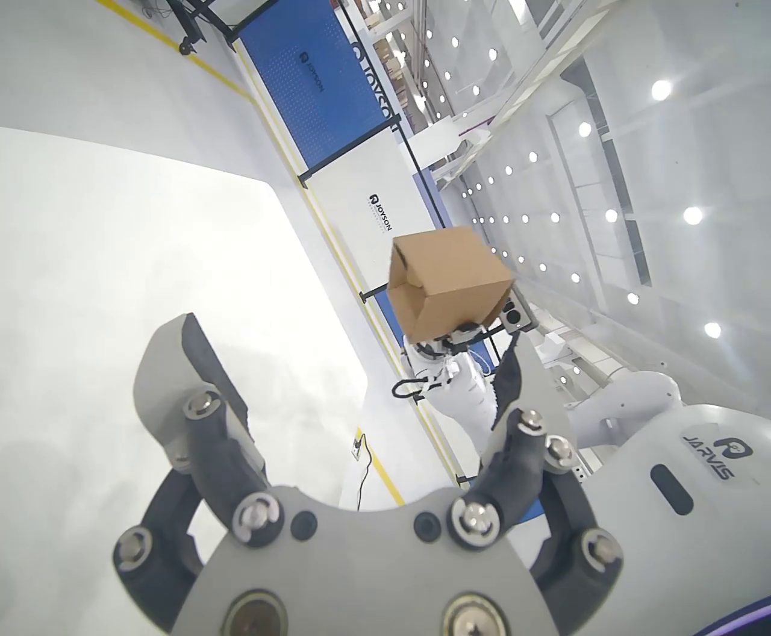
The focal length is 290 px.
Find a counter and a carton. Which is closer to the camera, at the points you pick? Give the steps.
Counter: at (121, 241), depth ~ 28.8 cm
Carton: at (446, 283), depth ~ 23.9 cm
Compare the depths: 23.9 < 28.8
Answer: carton
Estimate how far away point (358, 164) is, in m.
2.890
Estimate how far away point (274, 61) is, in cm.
265.6
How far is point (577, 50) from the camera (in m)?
3.421
